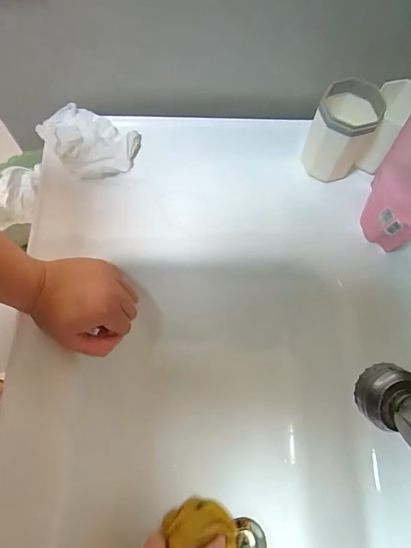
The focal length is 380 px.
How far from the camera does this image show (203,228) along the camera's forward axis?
60.8cm

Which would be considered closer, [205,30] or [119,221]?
[205,30]

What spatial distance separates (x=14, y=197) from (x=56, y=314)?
0.276 meters

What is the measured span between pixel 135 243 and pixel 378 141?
382mm

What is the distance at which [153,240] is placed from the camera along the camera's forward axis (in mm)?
622

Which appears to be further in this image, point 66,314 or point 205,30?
point 205,30

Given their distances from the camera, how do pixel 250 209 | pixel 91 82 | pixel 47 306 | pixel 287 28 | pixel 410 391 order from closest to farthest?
pixel 410 391 < pixel 47 306 < pixel 287 28 < pixel 91 82 < pixel 250 209

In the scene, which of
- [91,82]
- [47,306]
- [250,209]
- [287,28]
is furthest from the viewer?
[250,209]

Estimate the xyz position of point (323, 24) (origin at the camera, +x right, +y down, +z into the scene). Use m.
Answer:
(0.141, -0.298, 0.448)

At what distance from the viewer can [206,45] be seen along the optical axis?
0.477 metres

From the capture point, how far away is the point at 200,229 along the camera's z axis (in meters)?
0.609

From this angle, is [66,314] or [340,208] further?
[340,208]

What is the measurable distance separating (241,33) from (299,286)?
321mm

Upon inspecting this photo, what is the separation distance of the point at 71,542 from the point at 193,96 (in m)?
0.639

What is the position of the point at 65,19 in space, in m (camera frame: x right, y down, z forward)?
(-0.151, -0.275, 0.405)

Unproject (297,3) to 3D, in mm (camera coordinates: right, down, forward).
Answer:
(103, -305, 424)

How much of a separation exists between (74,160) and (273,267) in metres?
0.293

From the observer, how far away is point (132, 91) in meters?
0.529

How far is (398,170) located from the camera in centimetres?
40.2

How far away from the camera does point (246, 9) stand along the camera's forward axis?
0.430 meters

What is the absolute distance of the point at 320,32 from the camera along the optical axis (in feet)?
1.504

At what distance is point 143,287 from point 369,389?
29.9cm

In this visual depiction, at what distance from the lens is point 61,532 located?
510mm
